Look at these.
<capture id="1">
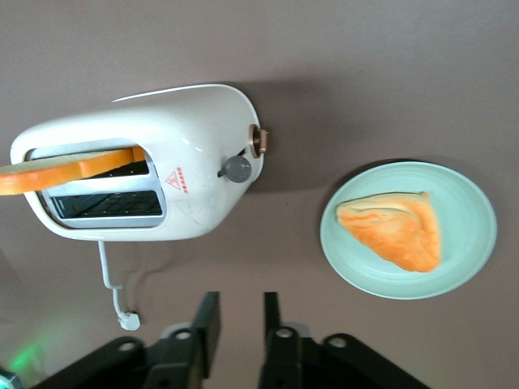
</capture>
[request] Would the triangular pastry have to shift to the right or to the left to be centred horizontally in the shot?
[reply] left
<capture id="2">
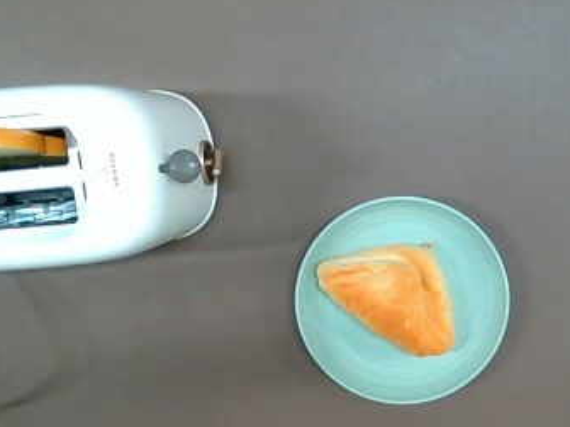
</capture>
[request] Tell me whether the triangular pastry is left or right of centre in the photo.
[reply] right
